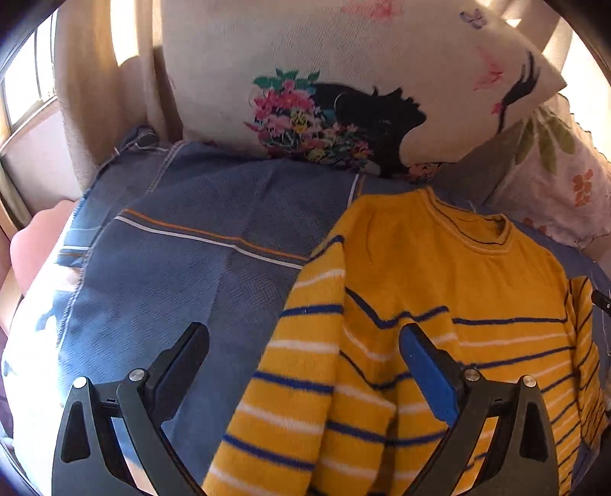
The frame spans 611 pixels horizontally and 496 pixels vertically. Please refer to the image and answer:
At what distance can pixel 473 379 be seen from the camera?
59mm

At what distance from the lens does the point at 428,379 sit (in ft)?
0.24

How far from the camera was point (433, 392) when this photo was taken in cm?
6.9

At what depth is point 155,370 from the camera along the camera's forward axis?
6.6 centimetres

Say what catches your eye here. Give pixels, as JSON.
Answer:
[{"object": "yellow striped sweater", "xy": [439, 305]}, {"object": "silhouette cushion", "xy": [344, 76]}, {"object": "blue bedcover", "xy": [172, 275]}]

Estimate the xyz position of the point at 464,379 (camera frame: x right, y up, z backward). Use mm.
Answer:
(57, -44, -60)

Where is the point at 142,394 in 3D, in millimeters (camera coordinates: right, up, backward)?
(-54, -47, -54)

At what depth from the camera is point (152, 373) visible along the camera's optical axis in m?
0.06

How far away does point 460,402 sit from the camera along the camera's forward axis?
0.173ft

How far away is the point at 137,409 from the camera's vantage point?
1.78 inches

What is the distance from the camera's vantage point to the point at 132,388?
0.05 meters
